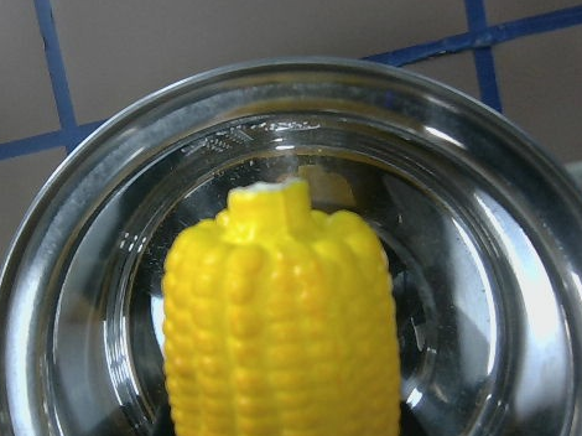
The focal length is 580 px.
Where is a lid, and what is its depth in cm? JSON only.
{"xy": [512, 274], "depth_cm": 23.0}
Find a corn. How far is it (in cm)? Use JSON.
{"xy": [282, 367], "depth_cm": 11.7}
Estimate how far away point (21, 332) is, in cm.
23.1
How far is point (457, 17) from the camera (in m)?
0.314
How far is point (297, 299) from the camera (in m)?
0.116
